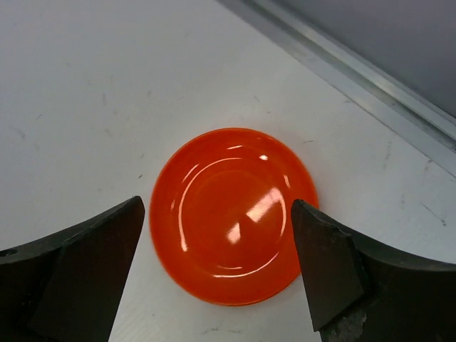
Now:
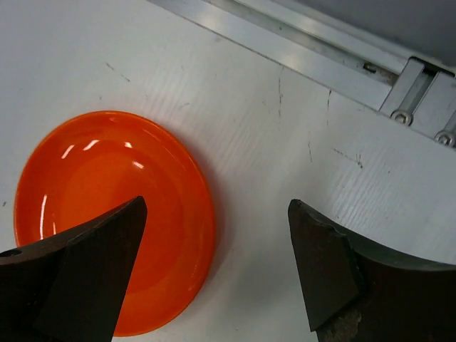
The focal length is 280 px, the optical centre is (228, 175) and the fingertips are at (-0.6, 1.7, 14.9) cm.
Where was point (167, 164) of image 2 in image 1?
[291, 183]
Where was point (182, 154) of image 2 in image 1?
[305, 178]
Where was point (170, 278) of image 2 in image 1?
[254, 274]
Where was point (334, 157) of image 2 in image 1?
[422, 212]
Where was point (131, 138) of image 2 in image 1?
[267, 156]
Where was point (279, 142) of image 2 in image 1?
[379, 188]
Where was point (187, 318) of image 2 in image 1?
[263, 308]
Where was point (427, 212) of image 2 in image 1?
out of view
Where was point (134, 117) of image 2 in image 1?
[273, 141]
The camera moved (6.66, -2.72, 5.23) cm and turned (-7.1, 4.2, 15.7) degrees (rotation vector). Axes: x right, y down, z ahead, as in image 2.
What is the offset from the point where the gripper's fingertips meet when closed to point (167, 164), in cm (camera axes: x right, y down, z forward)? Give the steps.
Match in image 1: (291, 183)
Lens distortion: small
With the camera's turn undone = (291, 183) rotated by (7.1, -4.2, -15.7) degrees = (265, 134)
Parallax in x = 265 - 167 = 98 px
Pixels from centre = 265 - 228 = 37 px
Depth = (focal length · move right - pixels from centre · move ahead) / parallax = (280 · 6.66 - 37 · 5.23) / 98 = (1864.8 - 193.51) / 98 = 1671.29 / 98 = 17.1 cm
Right of the camera = (x - centre x) · depth / focal length = (167 - 228) · 17.1 / 280 = -3.7 cm
Down from the camera = (y - centre y) · depth / focal length = (164 - 175) · 17.1 / 280 = -0.7 cm
Offset = (right, down, depth) - fingertips = (-3.7, -0.7, 17.1) - (-0.6, 1.7, 14.9) = (-3.1, -2.4, 2.2) cm
Between the fingers? no
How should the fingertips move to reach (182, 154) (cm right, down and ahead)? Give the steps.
Match in image 1: (305, 178)
Lens distortion: small
With the camera's turn undone = (305, 178) rotated by (7.1, -4.2, -15.7) degrees = (277, 126)
Parallax in x = 277 - 182 = 95 px
Pixels from centre = 277 - 228 = 49 px
Depth = (focal length · move right - pixels from centre · move ahead) / parallax = (280 · 6.66 - 49 · 5.23) / 95 = (1864.8 - 256.27) / 95 = 1608.53 / 95 = 16.9 cm
Right of the camera = (x - centre x) · depth / focal length = (182 - 228) · 16.9 / 280 = -2.8 cm
Down from the camera = (y - centre y) · depth / focal length = (154 - 175) · 16.9 / 280 = -1.3 cm
Offset = (right, down, depth) - fingertips = (-2.8, -1.3, 16.9) - (-0.6, 1.7, 14.9) = (-2.2, -3.0, 2.0) cm
Between the fingers? no
